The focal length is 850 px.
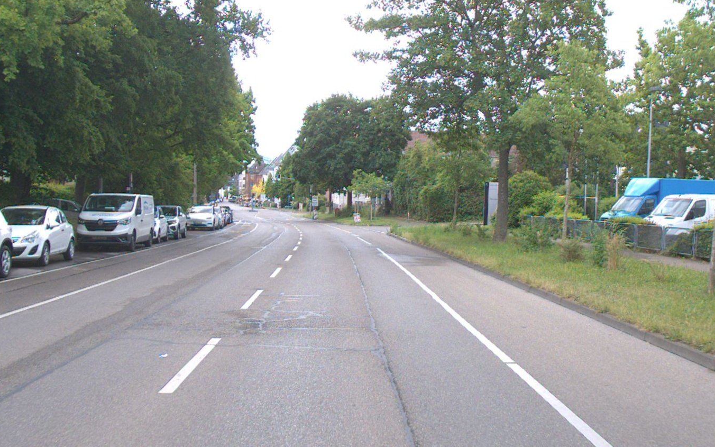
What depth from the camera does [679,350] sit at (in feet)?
31.4

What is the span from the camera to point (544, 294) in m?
16.0

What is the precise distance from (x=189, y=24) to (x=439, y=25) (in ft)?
62.2

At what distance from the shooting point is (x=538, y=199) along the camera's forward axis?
45872mm

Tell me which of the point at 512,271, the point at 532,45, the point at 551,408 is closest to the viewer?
the point at 551,408

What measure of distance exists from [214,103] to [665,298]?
32.9 m

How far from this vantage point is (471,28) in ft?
99.8

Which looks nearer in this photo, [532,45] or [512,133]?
[512,133]

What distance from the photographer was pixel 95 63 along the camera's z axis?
110 ft

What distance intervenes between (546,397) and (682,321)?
4.35 meters

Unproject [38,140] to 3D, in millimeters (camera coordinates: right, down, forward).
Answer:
(-11419, -2814, 30634)

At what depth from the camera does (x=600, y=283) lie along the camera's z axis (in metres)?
15.6

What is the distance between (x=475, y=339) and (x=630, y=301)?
11.6ft

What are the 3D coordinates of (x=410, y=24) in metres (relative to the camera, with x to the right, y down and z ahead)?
(1.93, -7.01, 31.39)

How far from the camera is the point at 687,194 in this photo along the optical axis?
3487 centimetres

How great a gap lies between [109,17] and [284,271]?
8146mm

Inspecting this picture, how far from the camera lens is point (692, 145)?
4697 centimetres

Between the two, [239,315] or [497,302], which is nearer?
[239,315]

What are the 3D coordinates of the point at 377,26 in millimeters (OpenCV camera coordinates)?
(706, -6752, 30571)

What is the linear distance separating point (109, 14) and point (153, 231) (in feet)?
38.6

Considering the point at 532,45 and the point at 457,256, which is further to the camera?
the point at 532,45

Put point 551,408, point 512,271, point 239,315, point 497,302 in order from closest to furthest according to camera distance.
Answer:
point 551,408
point 239,315
point 497,302
point 512,271

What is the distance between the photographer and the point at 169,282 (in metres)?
17.9
